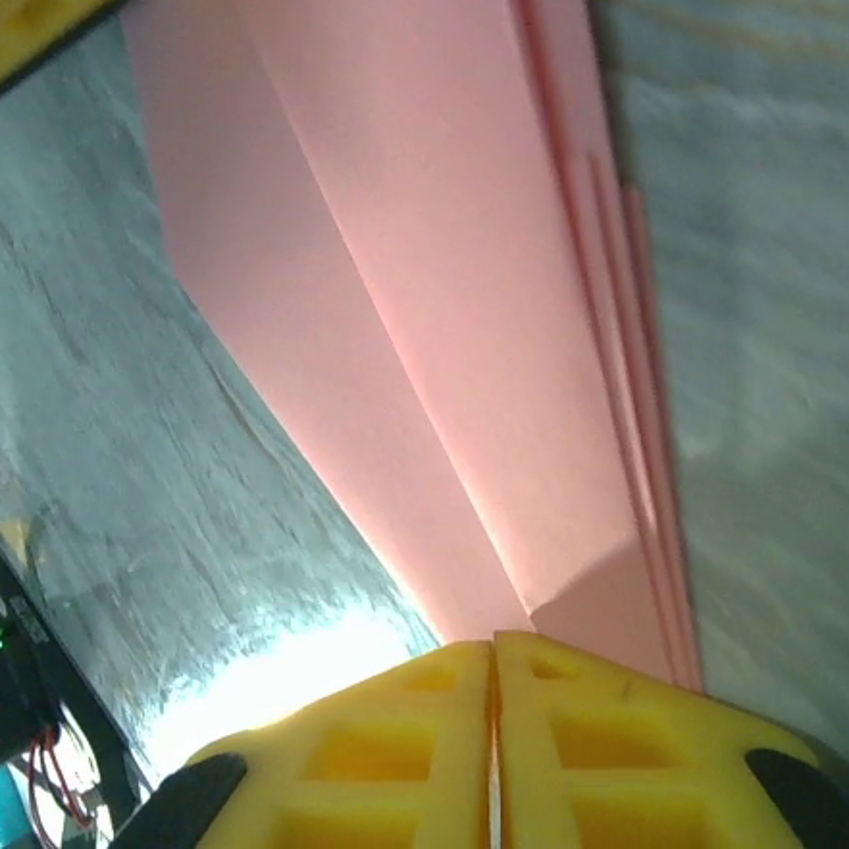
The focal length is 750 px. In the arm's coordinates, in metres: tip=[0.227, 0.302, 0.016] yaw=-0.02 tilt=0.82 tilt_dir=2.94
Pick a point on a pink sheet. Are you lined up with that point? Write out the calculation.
Pink sheet: at (395, 218)
Where the gripper would land if lowered vertically: (514, 662)
Error right in the picture ~ -0.017 m
Error up in the picture ~ 0.055 m
Picture right, in the arm's axes = (cos(yaw), sin(yaw)) = (cos(-0.02), sin(-0.02)) = (1.000, -0.020)
Picture up, in the arm's axes = (-sin(yaw), cos(yaw)) = (0.020, 1.000)
Move = error right * picture right + error up * picture up = -0.017 * (1.000, -0.020) + 0.055 * (0.020, 1.000) = (-0.016, 0.055) m
Target = tip + move = (0.227, 0.302) + (-0.016, 0.055) = (0.211, 0.357) m
Length of the move = sqrt((-0.016)**2 + 0.055**2) = 0.057 m
Lined up (within 0.02 m)? 0.057 >= 0.02, so no
